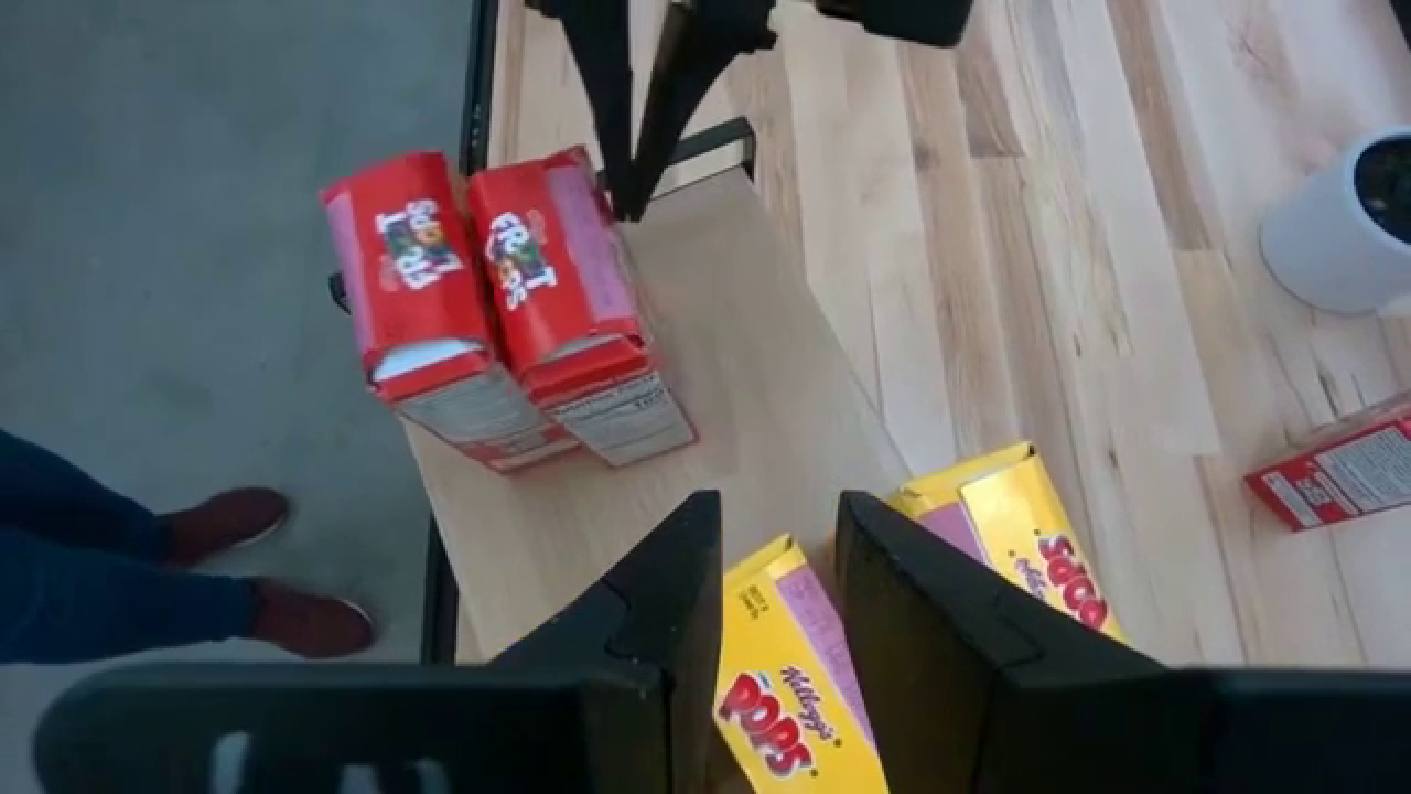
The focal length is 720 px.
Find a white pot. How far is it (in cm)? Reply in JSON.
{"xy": [1339, 263], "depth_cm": 46.4}
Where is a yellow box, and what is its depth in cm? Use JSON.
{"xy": [986, 506], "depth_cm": 17.7}
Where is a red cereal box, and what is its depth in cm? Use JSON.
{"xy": [1334, 481], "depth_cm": 39.7}
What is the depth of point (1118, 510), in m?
0.450
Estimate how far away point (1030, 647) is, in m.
0.061
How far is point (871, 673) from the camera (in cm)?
8.8
